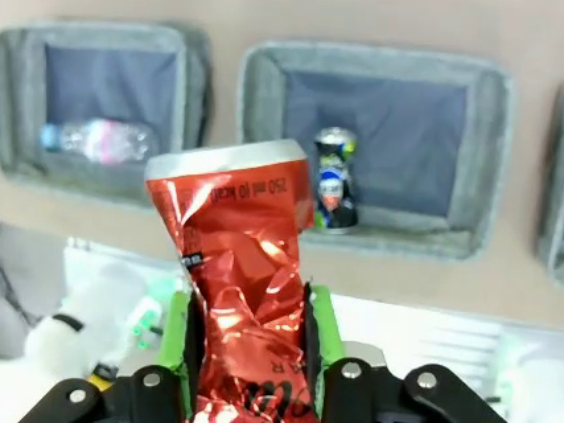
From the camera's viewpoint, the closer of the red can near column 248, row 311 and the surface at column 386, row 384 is the surface at column 386, row 384.
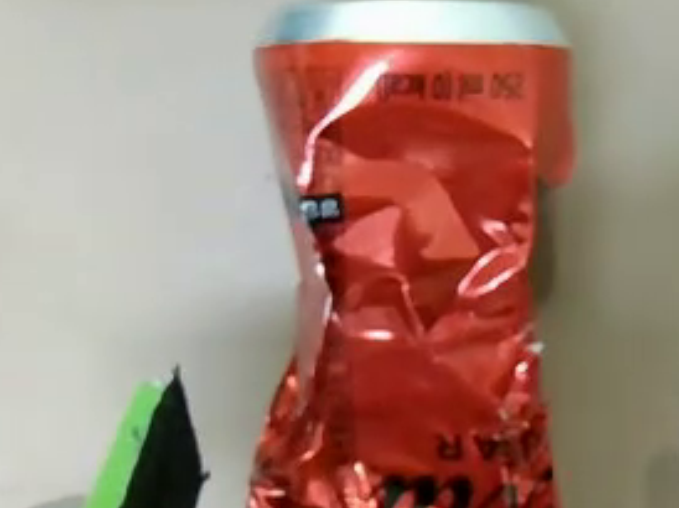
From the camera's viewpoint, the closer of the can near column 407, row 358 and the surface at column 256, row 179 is the can near column 407, row 358.
